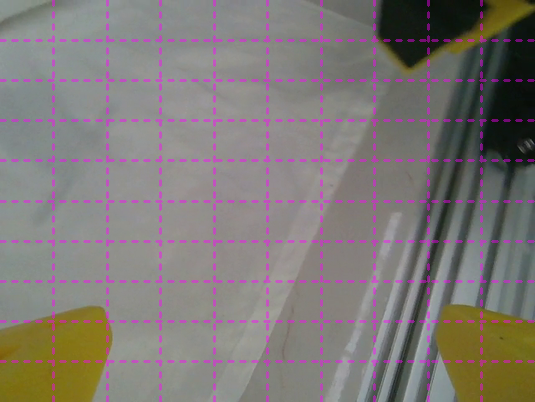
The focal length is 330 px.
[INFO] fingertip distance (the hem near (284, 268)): 174 millimetres.
